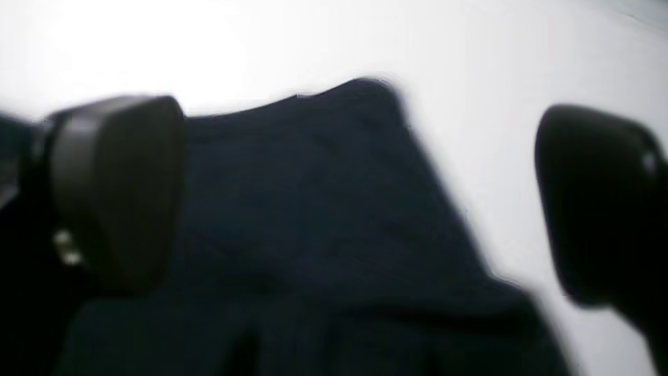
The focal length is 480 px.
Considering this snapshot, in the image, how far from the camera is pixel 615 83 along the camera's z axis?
0.419 m

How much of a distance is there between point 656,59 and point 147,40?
0.457 meters

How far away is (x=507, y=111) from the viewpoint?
381 mm

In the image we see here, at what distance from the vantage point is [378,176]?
0.332 metres

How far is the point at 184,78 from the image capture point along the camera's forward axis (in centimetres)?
33.4

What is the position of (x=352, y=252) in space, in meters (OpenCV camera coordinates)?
(0.012, 0.040, 0.306)

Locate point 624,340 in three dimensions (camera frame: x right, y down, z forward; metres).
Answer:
(0.200, 0.105, 0.328)

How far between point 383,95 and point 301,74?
0.063m

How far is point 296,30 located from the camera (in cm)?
36.9

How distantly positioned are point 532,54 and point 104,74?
342 millimetres

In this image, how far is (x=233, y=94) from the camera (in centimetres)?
33.7

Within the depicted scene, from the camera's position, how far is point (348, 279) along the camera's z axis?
0.294 metres

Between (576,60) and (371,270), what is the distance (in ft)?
0.927

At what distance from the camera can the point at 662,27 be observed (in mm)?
470

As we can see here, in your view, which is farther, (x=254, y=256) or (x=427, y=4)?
(x=427, y=4)

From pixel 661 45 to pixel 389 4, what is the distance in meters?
0.285

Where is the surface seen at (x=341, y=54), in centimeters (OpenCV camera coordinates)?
(0.6, -10.4, 37.0)

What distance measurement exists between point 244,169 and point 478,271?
16.7 cm

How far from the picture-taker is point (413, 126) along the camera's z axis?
0.354m
